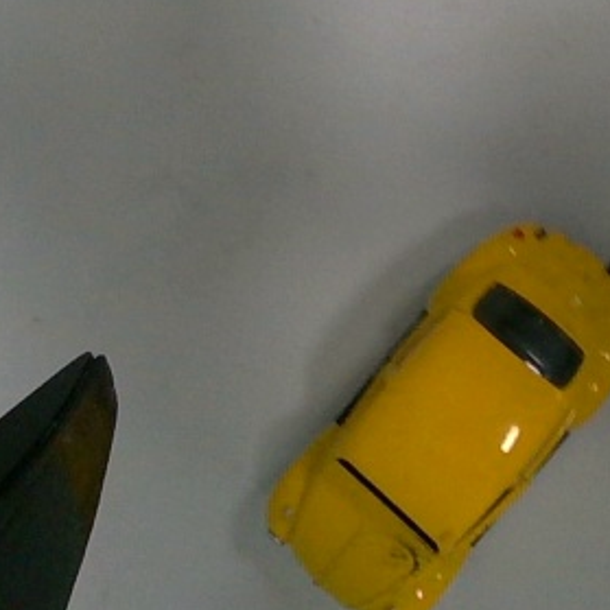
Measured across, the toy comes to 4.1 cm.
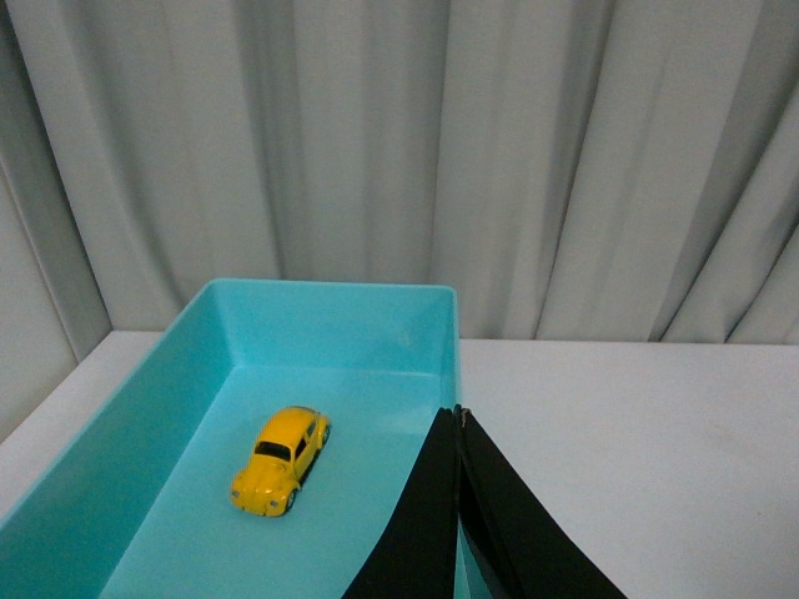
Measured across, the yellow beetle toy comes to 4.5 cm.
